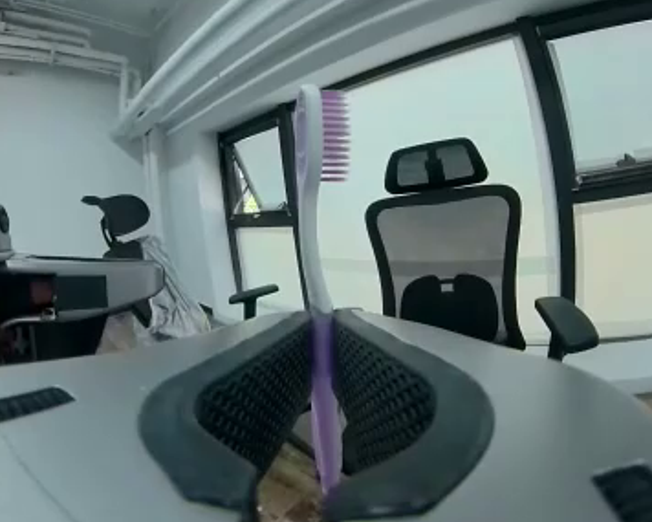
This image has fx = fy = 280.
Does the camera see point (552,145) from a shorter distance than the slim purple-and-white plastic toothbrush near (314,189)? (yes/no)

No

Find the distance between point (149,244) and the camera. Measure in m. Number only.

1.067

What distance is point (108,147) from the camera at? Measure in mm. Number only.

2392

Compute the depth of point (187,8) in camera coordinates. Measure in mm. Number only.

1701

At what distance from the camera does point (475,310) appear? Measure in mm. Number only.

865

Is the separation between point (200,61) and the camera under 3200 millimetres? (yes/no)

Yes

